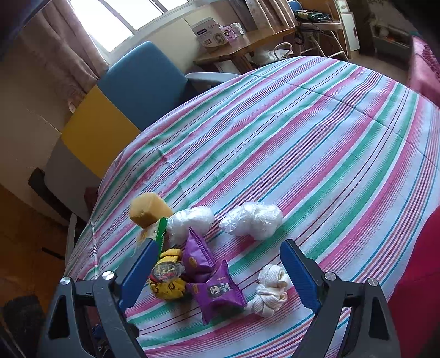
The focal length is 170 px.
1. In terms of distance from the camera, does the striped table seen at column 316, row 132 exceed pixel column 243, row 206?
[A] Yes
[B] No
A
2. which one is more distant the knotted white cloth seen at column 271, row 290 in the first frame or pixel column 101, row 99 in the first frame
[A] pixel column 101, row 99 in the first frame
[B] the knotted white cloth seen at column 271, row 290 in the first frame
A
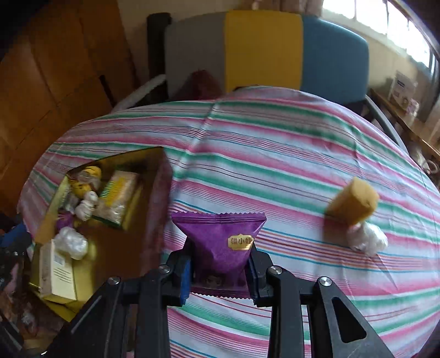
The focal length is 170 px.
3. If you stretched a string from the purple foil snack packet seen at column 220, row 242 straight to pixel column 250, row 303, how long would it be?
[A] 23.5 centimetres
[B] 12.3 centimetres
B
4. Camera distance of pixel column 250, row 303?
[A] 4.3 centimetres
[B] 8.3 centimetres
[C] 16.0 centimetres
C
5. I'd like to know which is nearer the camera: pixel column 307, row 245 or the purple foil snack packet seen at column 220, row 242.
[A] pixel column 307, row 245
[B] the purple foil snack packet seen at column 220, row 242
B
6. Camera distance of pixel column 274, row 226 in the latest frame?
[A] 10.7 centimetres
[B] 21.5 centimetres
B
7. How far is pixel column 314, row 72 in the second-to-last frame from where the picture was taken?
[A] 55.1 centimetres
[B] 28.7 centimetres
B
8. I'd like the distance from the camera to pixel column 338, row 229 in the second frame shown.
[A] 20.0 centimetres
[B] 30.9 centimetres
A
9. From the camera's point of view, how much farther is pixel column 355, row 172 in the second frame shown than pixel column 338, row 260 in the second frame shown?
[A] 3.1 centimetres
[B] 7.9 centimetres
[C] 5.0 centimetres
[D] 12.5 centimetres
B
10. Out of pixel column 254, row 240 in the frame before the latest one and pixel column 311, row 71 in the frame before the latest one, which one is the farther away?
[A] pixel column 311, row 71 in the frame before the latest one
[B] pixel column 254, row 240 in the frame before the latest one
A
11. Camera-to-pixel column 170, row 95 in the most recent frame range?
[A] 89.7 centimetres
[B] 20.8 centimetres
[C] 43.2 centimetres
A
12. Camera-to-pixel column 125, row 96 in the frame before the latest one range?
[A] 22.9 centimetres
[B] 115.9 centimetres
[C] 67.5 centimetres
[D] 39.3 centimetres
C
